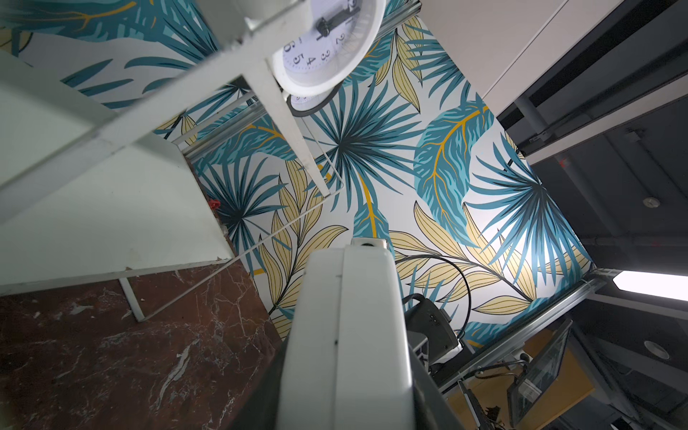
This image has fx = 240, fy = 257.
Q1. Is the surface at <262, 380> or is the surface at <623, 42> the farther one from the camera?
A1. surface at <623, 42>

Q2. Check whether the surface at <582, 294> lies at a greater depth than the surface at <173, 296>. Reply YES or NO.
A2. YES

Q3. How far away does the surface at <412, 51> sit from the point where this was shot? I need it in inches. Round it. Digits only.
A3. 33

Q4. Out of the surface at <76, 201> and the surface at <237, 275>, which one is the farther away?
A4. surface at <237, 275>

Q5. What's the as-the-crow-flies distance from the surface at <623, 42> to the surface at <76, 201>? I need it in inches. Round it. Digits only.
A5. 113

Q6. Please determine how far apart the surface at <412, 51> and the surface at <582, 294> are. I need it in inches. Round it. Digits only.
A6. 36

